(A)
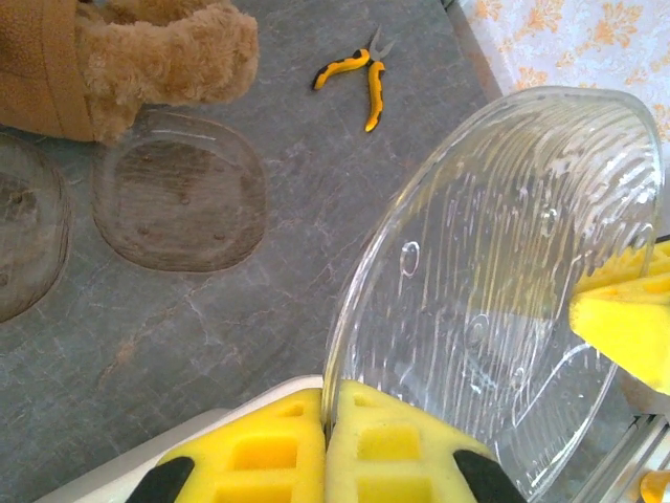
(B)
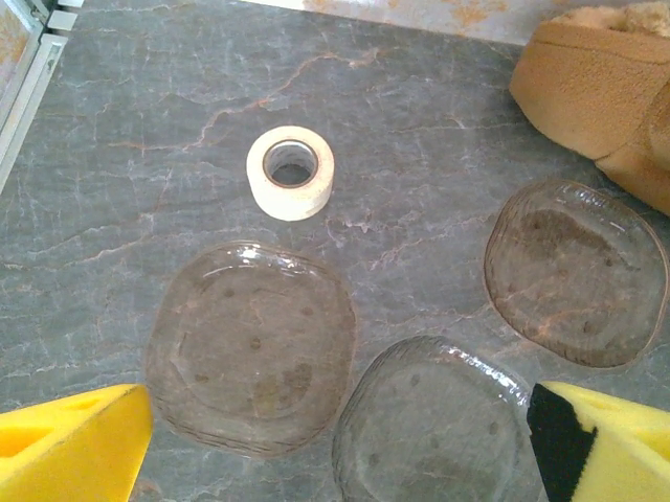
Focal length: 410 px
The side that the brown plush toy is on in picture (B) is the right.
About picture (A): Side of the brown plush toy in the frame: left.
